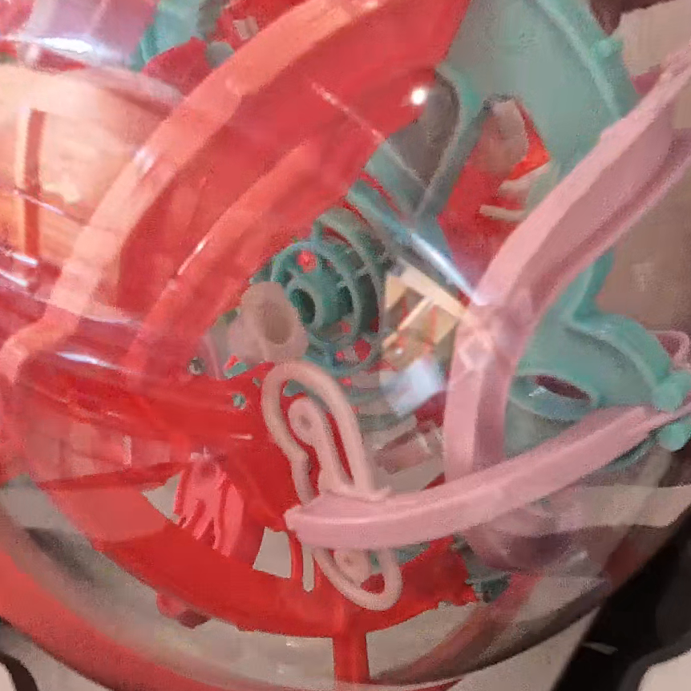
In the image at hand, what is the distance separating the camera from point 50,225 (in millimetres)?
75

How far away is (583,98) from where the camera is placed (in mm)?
85

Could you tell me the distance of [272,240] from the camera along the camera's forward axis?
0.251 feet

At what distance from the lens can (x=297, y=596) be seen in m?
0.078

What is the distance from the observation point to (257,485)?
0.251ft

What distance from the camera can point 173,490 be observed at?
0.076m

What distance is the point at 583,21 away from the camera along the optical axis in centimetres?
8.7

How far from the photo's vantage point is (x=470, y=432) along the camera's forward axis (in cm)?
7.6
